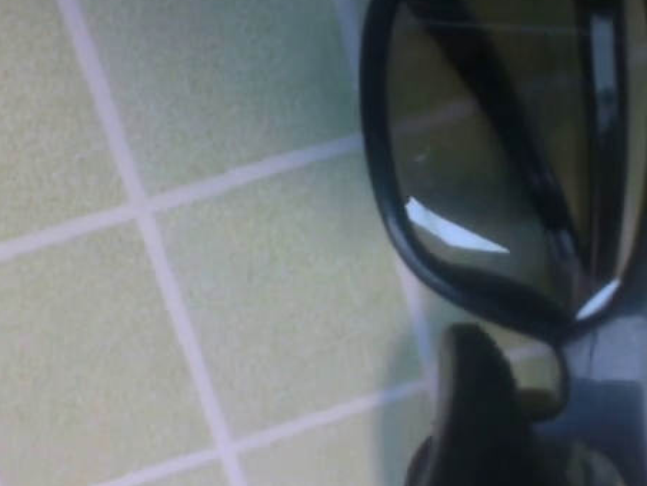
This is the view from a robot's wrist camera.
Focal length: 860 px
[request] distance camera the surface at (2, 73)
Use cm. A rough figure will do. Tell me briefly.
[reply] I'd estimate 13 cm.
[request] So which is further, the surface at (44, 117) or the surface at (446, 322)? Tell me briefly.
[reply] I'd go with the surface at (446, 322).
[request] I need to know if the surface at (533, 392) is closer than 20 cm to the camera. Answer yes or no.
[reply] yes
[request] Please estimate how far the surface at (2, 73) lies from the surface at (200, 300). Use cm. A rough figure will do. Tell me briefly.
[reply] About 5 cm apart.
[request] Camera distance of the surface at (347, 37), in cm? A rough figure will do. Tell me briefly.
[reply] Its depth is about 14 cm.
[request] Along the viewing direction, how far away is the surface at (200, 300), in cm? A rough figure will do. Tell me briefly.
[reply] The camera is 15 cm from the surface at (200, 300).
